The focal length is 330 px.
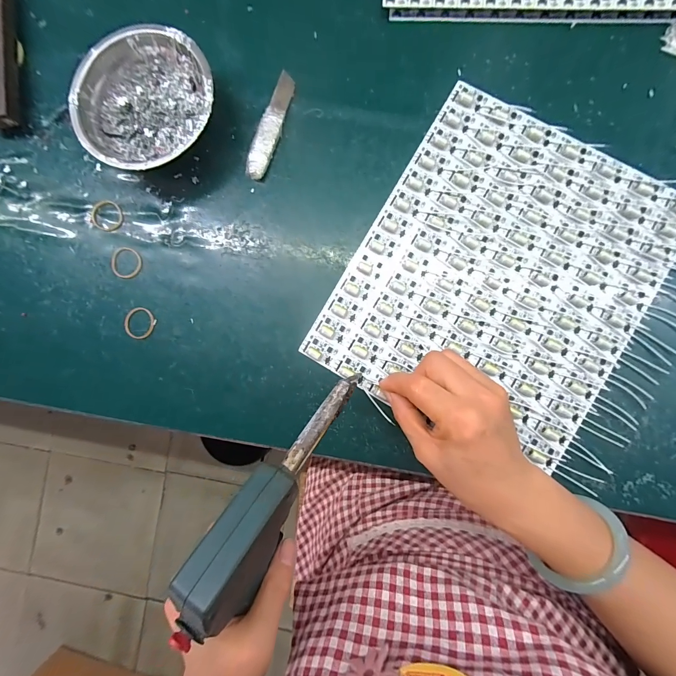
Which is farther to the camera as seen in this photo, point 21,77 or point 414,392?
point 21,77

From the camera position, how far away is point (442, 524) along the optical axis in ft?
1.060

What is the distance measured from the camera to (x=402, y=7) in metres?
0.304

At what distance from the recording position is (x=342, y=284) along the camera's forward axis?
0.301 metres

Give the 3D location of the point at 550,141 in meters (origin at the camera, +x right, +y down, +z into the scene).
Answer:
(0.193, -0.179, 0.297)

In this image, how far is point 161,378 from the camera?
0.311 m

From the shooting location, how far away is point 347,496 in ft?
1.225

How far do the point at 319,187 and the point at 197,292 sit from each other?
152 millimetres

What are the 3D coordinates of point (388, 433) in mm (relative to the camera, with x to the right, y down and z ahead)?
(46, 86, 295)

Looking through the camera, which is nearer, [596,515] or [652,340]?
[596,515]

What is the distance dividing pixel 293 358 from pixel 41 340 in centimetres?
26.3

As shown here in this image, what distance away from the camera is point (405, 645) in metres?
0.208

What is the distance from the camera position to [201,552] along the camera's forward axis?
0.175 metres

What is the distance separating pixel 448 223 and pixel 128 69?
33.1 cm

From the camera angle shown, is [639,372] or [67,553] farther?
[67,553]

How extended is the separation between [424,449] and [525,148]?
280 mm

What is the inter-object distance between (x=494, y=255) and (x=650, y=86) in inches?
8.22

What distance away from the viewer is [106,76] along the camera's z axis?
0.301 meters

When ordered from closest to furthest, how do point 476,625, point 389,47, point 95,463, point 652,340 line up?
1. point 476,625
2. point 652,340
3. point 389,47
4. point 95,463

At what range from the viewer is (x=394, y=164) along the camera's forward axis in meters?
0.304

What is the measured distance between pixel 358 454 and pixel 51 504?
51.97 inches

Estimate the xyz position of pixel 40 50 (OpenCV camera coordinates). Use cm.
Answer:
(-30.1, -29.1, 33.1)

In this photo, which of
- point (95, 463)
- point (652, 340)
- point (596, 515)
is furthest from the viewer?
point (95, 463)
